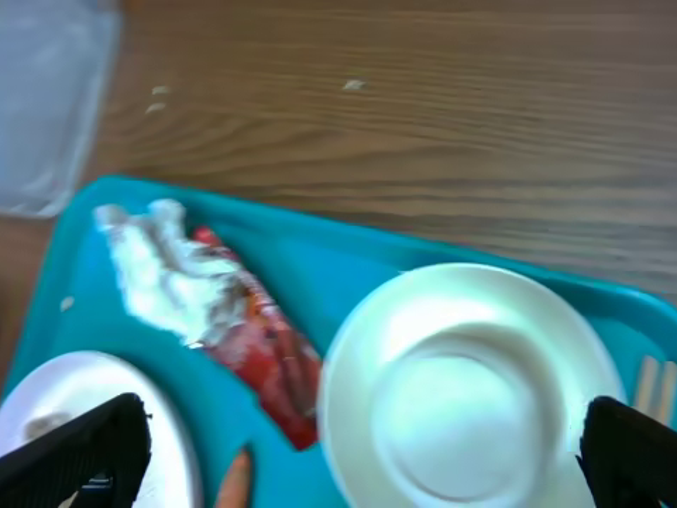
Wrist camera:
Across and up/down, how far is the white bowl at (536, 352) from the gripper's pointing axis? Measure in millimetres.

right by 66; down by 37

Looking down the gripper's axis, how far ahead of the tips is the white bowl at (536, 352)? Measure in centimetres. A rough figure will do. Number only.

7

